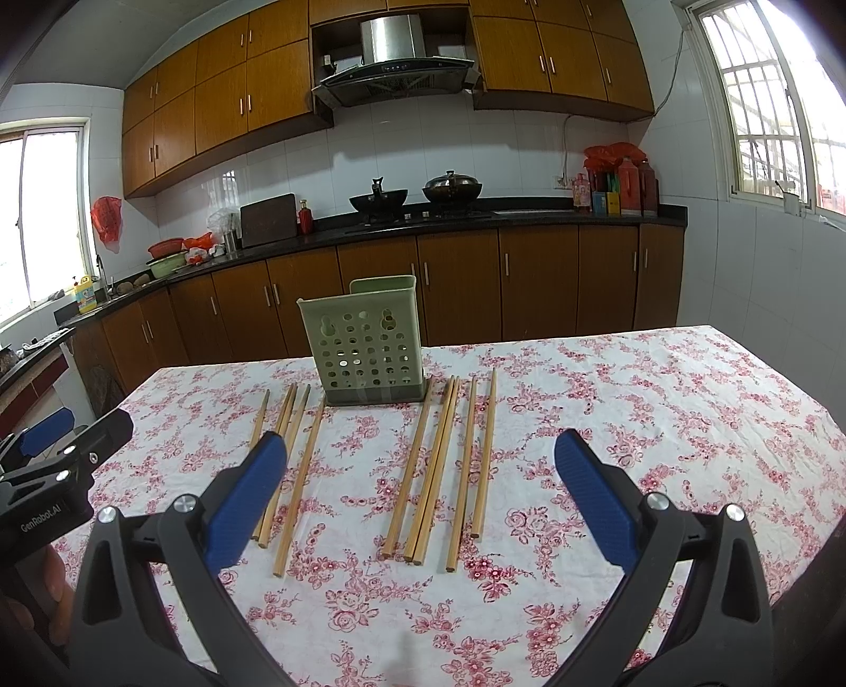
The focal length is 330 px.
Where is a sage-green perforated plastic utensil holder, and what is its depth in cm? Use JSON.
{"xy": [365, 332], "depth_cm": 36.0}
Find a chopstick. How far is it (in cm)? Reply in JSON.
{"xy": [292, 513], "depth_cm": 24.4}
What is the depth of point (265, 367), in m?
0.52
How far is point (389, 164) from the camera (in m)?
1.78
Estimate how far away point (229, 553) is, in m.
0.06
